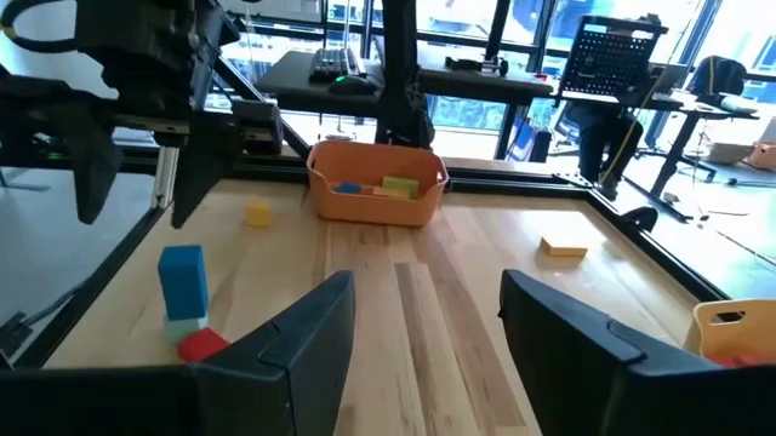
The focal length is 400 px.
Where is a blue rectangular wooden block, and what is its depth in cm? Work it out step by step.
Position in the image: (182, 260)
Edge pixels: (178, 245), (187, 319)
Span in the image = √((187 − 178)² + (319 − 245)²) = 75 px
Real span ≈ 6.6 cm
Depth = focal length × real span / span in the image = 400 × 6.6 / 75 = 35.2 cm
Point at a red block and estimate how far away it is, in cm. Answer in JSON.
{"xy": [203, 343], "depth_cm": 34.8}
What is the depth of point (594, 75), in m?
2.19
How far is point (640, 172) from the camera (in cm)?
338.5
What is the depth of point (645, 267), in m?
0.58
